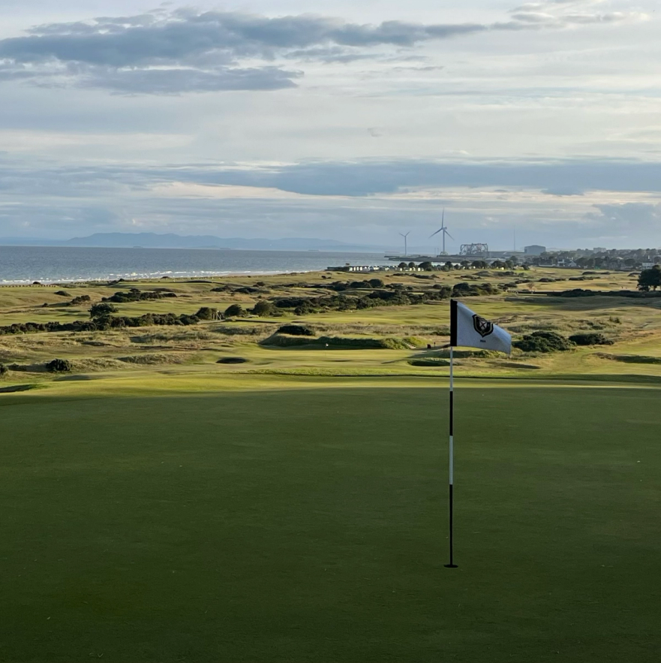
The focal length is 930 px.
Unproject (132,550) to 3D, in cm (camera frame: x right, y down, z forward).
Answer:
(-197, 218, 927)

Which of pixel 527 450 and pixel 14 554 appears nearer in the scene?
pixel 14 554

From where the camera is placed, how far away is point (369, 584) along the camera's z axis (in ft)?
27.6

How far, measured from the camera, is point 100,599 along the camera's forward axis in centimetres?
797

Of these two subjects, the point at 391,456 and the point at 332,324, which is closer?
the point at 391,456

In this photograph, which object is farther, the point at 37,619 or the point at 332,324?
the point at 332,324

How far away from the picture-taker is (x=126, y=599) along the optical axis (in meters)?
7.99

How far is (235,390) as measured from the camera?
856 inches

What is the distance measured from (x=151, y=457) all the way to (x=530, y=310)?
59.3 metres

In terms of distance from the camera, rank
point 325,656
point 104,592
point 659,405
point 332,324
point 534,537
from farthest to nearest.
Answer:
point 332,324, point 659,405, point 534,537, point 104,592, point 325,656

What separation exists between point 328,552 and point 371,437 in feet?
19.4

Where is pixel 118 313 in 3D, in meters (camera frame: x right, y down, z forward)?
(-13.87, -1.18, 60.84)

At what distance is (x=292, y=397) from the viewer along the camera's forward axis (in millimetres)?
18984

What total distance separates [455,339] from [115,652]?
459 cm

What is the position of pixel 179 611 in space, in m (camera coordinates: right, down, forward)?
(-1.25, 2.31, 7.69)

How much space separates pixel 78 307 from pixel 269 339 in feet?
95.1

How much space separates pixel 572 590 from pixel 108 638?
4045mm

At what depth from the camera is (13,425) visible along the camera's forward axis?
15.7 metres

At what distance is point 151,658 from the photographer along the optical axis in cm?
683

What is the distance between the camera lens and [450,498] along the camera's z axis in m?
9.23

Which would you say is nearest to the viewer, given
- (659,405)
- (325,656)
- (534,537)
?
(325,656)

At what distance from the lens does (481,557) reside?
9.19 meters

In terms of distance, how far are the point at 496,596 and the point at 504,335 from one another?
9.35 feet
